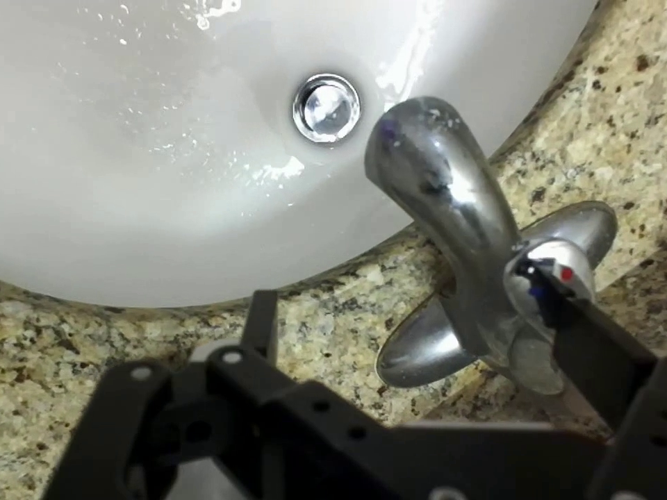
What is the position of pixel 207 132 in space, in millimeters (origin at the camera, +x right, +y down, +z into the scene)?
(-64, -60, 260)

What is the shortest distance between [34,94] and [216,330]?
141 mm

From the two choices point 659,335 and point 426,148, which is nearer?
point 426,148

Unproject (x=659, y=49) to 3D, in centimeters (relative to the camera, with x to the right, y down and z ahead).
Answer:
(15.8, -9.7, 25.0)

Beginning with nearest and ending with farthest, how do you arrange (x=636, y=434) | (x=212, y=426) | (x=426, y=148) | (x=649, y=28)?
(x=636, y=434), (x=212, y=426), (x=426, y=148), (x=649, y=28)

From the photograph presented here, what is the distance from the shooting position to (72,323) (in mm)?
256

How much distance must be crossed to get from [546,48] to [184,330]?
0.233m

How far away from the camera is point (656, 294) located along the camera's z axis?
27.3 centimetres

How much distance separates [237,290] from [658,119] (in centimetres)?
23.7

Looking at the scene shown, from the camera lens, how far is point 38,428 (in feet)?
0.907

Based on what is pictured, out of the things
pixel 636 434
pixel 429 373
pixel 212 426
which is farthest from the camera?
pixel 429 373

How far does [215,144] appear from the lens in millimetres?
261

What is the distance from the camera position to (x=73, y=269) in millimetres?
256

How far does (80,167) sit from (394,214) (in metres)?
0.160

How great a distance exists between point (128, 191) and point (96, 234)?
0.091ft

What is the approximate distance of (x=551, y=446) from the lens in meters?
0.092

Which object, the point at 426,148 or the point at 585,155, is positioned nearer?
the point at 426,148

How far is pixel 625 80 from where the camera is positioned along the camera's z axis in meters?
0.254

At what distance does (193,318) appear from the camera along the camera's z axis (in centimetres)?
26.9

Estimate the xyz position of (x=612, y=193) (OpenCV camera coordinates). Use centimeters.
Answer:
(14.9, -3.0, 27.6)

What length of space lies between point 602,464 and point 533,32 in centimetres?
23.1

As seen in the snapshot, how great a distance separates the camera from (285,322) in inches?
10.88
